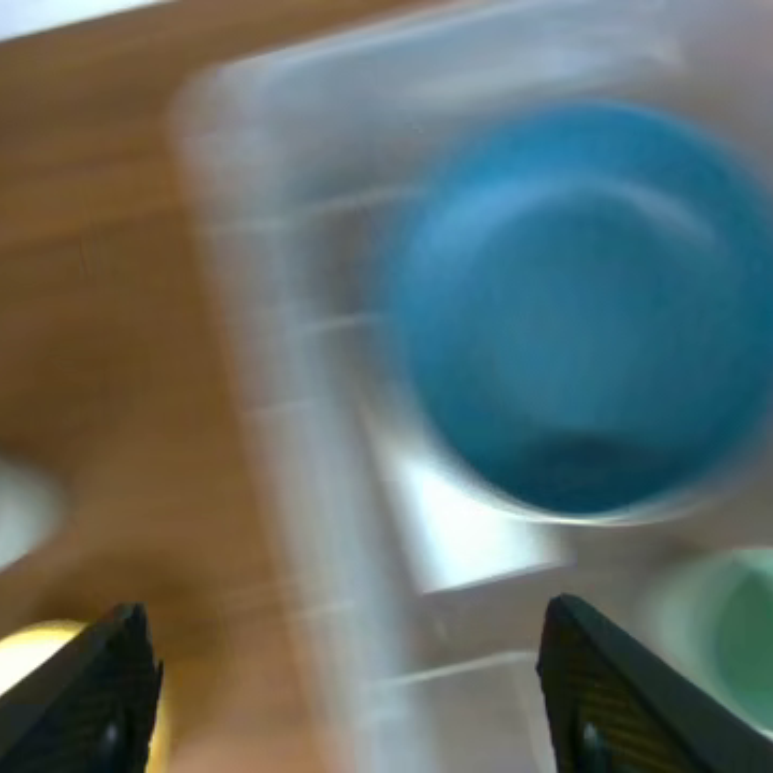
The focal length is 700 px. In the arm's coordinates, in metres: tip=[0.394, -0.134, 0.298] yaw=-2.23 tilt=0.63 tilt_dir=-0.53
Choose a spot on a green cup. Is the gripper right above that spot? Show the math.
Green cup: pixel (767, 621)
Spot straight below the gripper: (404, 541)
Offset right in the image ~ 0.168 m
Offset up in the image ~ -0.033 m
Image right, in the arm's axes = (cos(yaw), sin(yaw)) = (cos(-2.23), sin(-2.23)) = (-0.612, -0.790)
Image up, in the arm's axes = (-sin(yaw), cos(yaw)) = (0.790, -0.612)
Move = offset right * image right + offset up * image up = 0.168 * (-0.612, -0.790) + (-0.033) * (0.790, -0.612) = (-0.129, -0.113) m
Goal = tip + move = (0.394, -0.134) + (-0.129, -0.113) = (0.265, -0.247) m
Length of the move = sqrt((-0.129)**2 + (-0.113)**2) = 0.171 m
Lined up (within 0.02 m)? 0.171 >= 0.02, so no
